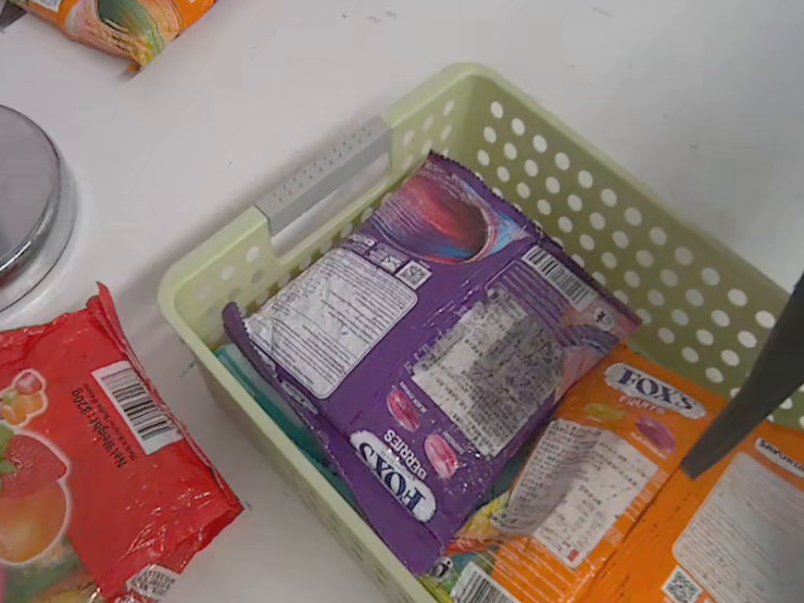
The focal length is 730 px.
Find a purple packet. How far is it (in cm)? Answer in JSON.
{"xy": [427, 340], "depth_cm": 32.3}
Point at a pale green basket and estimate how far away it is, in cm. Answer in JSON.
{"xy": [710, 304], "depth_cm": 35.1}
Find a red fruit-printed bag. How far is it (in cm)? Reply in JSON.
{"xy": [7, 507], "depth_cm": 30.9}
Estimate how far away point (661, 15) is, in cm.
51.2
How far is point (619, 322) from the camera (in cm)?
33.9
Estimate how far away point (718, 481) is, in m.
0.296
